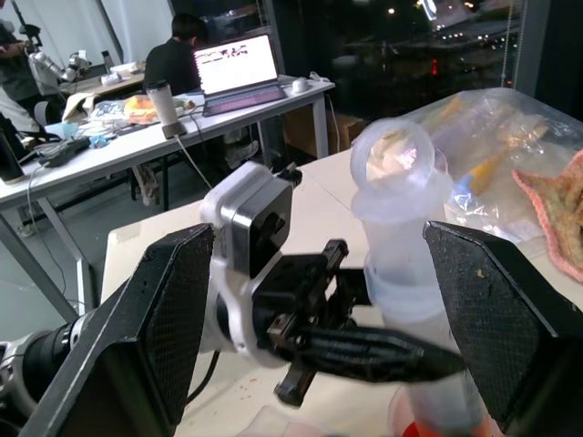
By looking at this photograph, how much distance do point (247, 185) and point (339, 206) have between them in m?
0.42

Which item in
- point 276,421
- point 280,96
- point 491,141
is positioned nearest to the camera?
point 276,421

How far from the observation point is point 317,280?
19.3cm

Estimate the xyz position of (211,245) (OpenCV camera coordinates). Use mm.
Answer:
(-21, 7, 98)

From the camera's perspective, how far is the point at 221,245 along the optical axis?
0.574ft

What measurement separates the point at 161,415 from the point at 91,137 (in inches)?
61.85

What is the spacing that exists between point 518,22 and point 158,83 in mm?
1136

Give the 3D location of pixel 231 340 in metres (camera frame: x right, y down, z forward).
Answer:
(-0.030, 0.065, 0.191)

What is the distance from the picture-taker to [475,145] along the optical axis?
575mm

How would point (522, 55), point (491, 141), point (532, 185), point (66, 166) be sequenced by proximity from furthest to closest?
point (66, 166)
point (522, 55)
point (491, 141)
point (532, 185)

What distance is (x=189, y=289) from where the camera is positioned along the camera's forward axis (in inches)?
3.13

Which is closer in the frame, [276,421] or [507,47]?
[276,421]

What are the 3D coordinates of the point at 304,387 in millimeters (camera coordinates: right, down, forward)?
(8, 81, 172)

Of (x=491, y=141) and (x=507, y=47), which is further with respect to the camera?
(x=507, y=47)

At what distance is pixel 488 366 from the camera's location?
0.07 meters

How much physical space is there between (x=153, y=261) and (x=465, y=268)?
0.224 ft

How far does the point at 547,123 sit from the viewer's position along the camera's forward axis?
587 millimetres

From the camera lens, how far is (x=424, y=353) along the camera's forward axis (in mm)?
132

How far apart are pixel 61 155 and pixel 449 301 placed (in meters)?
1.48

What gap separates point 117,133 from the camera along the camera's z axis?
1.43 m

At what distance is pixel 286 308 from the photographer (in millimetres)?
179

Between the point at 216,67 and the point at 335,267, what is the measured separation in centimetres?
158.8
